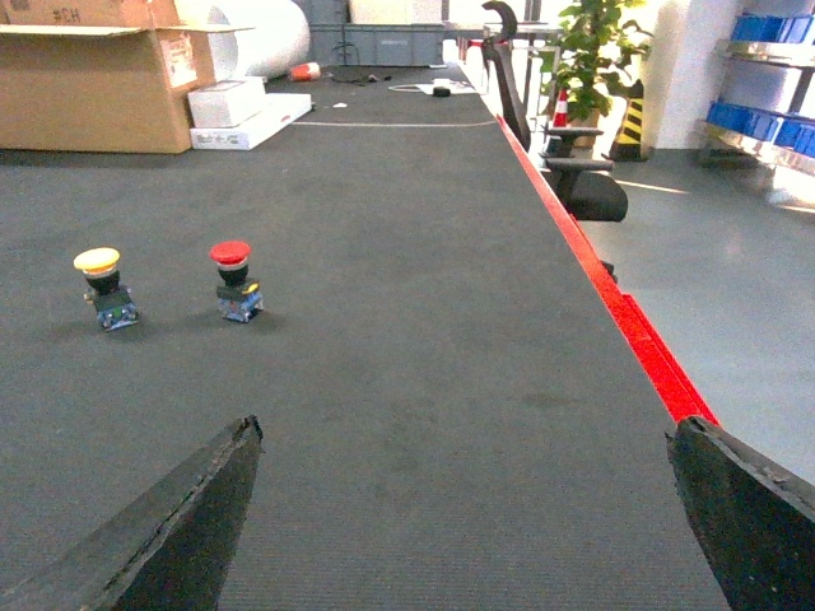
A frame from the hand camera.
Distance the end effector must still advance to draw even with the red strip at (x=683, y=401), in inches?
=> 10.8 inches.
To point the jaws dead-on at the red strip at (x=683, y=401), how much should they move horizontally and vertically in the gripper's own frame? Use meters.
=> 0.220 meters to the right, 0.217 meters down.
